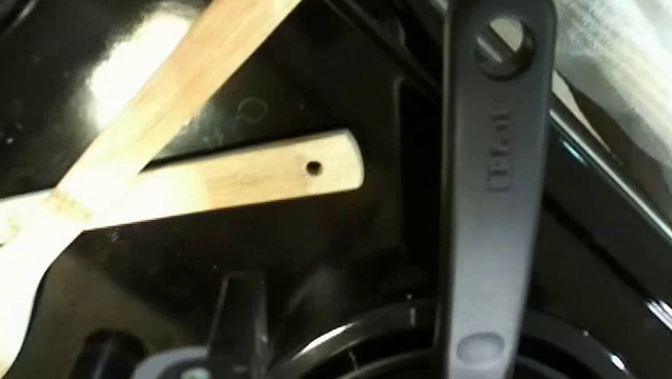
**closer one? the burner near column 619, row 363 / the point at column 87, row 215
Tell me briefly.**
The point at column 87, row 215, I think.

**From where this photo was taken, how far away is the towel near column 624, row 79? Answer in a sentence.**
It's about 15.5 inches away.

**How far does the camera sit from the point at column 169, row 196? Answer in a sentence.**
I'd say 13.2 inches.

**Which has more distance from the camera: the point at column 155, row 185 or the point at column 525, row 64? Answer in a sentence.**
The point at column 155, row 185 is the more distant one.

